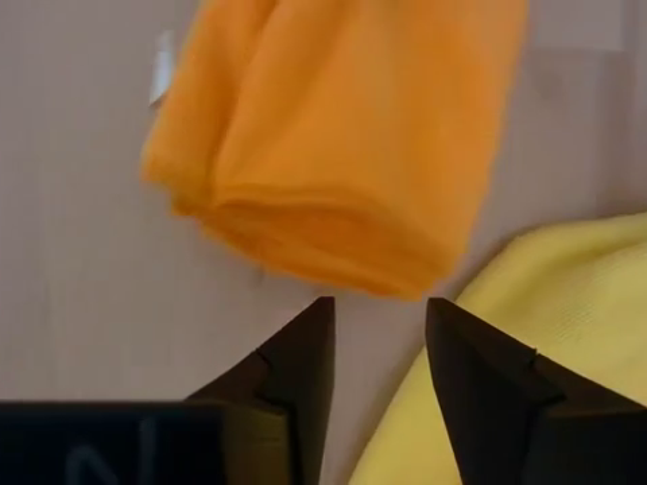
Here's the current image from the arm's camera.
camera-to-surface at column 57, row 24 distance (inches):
5.7
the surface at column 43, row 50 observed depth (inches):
5.8
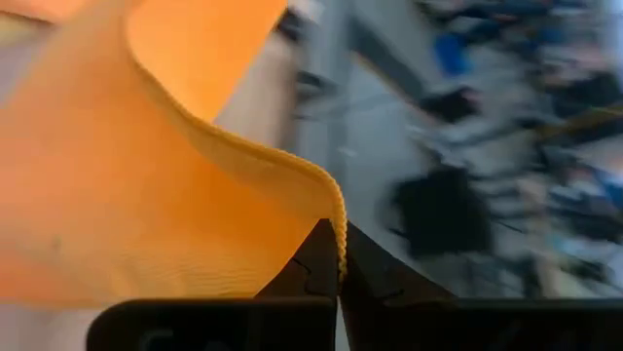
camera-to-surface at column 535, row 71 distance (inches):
108.3
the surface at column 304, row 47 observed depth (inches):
30.3
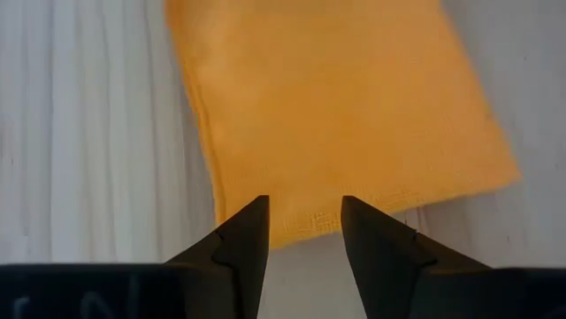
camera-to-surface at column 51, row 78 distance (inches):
9.0
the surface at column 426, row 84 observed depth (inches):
6.0
